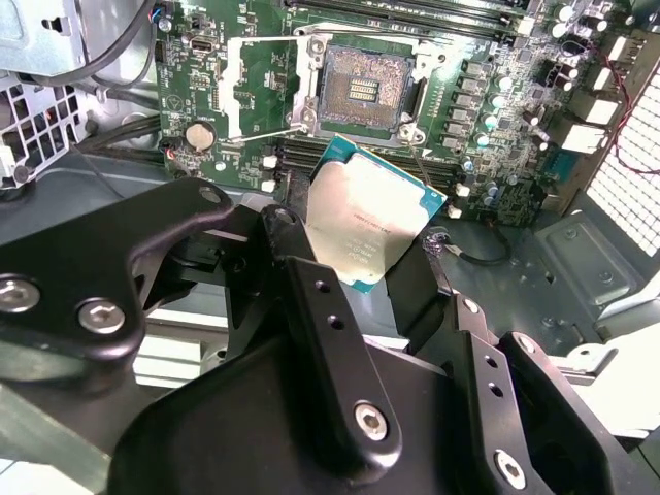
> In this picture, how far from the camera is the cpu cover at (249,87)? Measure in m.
Maybe 0.28 metres.
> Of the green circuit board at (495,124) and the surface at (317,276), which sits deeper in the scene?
The green circuit board at (495,124) is farther.
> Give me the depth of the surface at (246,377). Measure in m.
Maybe 0.07 metres.
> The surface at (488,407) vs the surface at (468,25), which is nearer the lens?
the surface at (488,407)
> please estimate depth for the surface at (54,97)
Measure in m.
About 0.27 metres.
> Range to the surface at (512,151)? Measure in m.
Its depth is about 0.30 metres.
